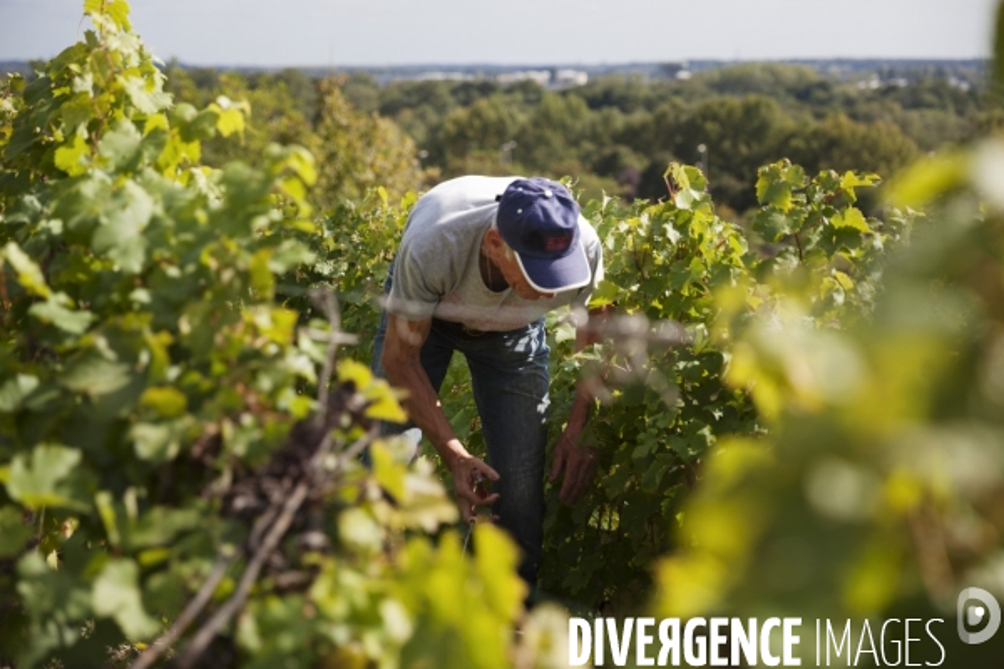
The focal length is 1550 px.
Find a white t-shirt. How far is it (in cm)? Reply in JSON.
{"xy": [457, 261], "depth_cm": 335.9}
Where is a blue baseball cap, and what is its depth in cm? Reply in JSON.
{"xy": [544, 234], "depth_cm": 315.9}
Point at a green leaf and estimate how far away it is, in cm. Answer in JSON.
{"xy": [126, 228], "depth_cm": 229.1}
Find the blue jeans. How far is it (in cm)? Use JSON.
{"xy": [501, 415], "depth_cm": 358.7}
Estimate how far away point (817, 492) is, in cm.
179.6
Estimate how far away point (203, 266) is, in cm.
225.2
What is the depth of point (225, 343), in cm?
222.0
